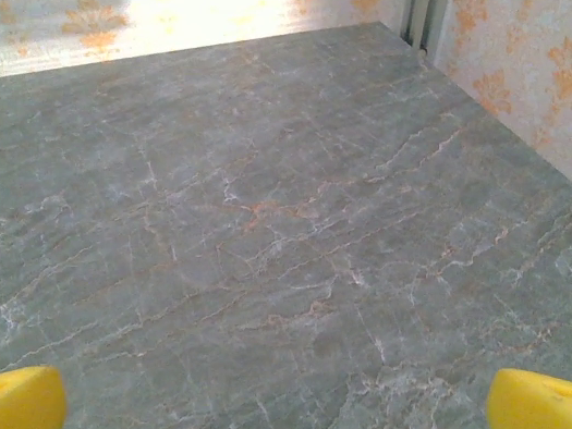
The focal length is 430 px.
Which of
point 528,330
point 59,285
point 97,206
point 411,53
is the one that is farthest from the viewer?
point 411,53

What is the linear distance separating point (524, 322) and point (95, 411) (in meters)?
0.21

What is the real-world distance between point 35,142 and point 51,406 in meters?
0.30

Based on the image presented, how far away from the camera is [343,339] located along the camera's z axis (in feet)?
0.68

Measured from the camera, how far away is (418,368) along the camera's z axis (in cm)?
19.5

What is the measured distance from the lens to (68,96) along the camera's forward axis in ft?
1.26

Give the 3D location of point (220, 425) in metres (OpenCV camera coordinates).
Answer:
(-0.028, 0.090, 0.178)

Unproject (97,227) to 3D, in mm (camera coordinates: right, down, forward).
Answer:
(-119, 8, 264)

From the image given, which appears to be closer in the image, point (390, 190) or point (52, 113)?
point (390, 190)

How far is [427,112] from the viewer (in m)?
0.35

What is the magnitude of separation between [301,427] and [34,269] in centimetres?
17.5

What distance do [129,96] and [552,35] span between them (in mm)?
359

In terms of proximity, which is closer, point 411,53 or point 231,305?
point 231,305

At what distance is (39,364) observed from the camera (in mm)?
198

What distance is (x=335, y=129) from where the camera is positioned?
33.8cm

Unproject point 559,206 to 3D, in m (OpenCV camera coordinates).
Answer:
(0.173, -0.005, 0.271)

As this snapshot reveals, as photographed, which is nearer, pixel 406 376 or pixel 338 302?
pixel 406 376

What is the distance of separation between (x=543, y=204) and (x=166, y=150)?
0.26m

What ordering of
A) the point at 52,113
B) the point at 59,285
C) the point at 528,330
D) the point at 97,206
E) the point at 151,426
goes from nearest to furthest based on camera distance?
the point at 151,426
the point at 528,330
the point at 59,285
the point at 97,206
the point at 52,113

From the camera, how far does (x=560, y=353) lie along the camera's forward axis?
0.655ft

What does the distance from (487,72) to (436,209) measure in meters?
0.23

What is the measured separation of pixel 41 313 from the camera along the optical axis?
8.62 inches

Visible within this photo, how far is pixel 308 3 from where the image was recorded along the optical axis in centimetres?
46.0
